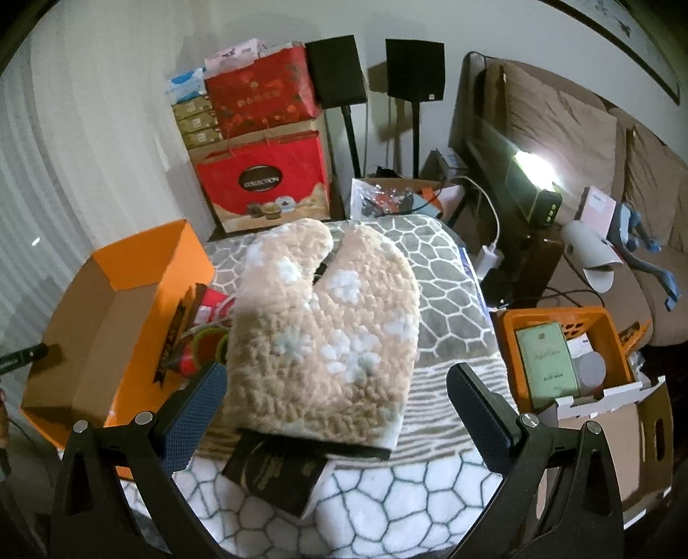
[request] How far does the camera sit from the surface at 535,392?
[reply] 24.1 cm
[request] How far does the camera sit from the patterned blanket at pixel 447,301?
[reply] 27.6 cm
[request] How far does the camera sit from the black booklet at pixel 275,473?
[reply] 15.2 cm
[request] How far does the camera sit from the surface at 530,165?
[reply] 36.9 cm
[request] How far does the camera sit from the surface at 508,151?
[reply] 62.6 cm
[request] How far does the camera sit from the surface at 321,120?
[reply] 69.9 cm
